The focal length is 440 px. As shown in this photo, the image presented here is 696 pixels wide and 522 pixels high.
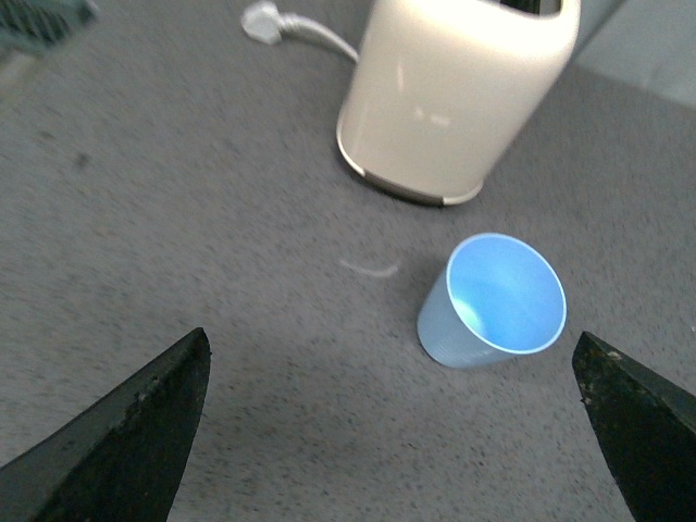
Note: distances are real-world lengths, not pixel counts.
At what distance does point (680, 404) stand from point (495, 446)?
9.68 inches

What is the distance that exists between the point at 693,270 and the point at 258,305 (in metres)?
0.410

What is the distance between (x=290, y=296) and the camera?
0.318 m

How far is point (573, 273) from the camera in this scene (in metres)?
0.382

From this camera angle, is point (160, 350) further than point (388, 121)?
No

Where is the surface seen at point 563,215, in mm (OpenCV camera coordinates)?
(207, -49, 414)

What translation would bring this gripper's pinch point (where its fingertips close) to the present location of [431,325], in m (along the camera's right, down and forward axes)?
(0.046, 0.021, 0.189)

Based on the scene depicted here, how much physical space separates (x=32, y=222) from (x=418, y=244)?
11.37 inches

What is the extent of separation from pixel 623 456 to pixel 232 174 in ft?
1.090

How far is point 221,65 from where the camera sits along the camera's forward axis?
417 millimetres

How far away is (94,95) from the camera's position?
371 mm

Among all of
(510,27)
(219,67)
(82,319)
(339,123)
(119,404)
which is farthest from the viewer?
(219,67)

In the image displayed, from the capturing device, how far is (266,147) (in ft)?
1.242

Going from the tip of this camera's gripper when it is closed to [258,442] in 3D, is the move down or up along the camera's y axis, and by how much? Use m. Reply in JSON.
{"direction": "down", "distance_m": 0.089}

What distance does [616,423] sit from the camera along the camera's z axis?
3.37 inches

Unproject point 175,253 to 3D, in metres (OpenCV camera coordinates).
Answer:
(-0.125, -0.010, 0.314)

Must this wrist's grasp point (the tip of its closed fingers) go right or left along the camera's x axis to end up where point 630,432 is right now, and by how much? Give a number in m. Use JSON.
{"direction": "right", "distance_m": 0.044}

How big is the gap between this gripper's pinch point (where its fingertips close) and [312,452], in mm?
198

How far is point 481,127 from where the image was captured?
0.296m

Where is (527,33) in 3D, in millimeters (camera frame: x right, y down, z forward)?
(104, -135, 248)

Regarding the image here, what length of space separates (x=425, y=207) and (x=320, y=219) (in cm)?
9.7

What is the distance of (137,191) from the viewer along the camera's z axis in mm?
333

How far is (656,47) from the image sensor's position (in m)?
0.490

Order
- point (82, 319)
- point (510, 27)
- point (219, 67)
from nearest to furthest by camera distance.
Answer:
1. point (510, 27)
2. point (82, 319)
3. point (219, 67)

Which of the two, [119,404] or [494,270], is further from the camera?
[494,270]

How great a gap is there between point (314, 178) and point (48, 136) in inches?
8.42
